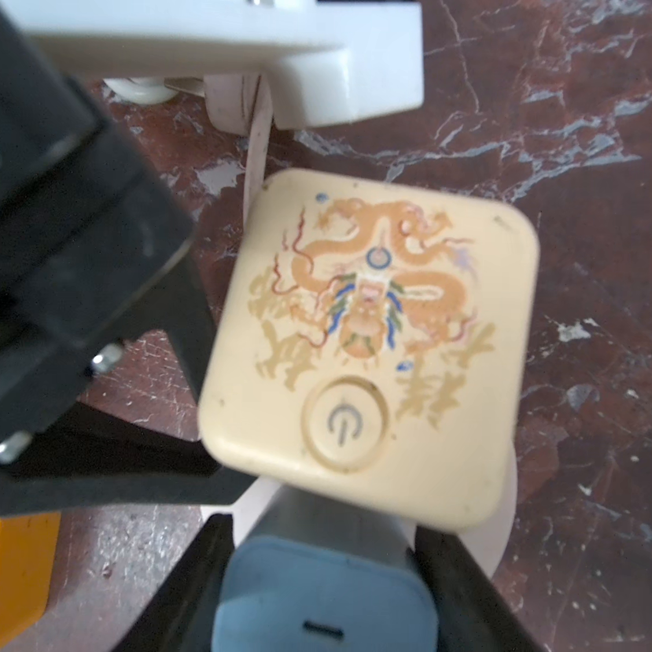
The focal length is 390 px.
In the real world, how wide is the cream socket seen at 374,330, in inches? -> 2 inches
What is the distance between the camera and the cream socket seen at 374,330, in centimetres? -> It's about 8 centimetres away.
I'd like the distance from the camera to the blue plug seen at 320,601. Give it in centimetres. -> Estimated at 7 centimetres.
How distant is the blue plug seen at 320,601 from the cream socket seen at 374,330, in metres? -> Roughly 0.05 metres.
